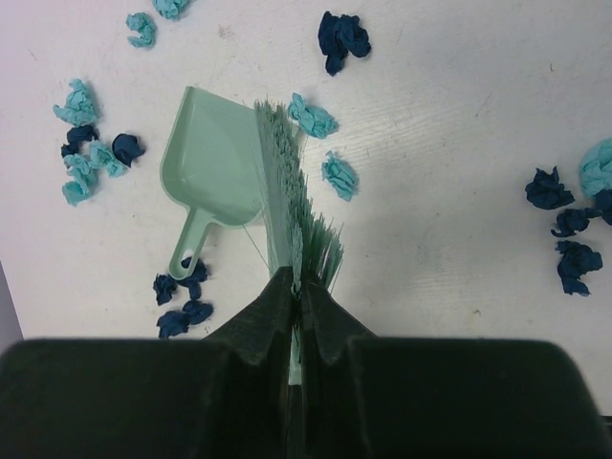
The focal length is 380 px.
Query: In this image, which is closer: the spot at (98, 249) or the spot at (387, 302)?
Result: spot at (387, 302)
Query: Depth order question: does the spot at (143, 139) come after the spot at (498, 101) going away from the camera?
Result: yes
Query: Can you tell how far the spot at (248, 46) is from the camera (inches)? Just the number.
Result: 15.5
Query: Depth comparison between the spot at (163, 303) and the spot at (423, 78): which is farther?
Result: spot at (163, 303)
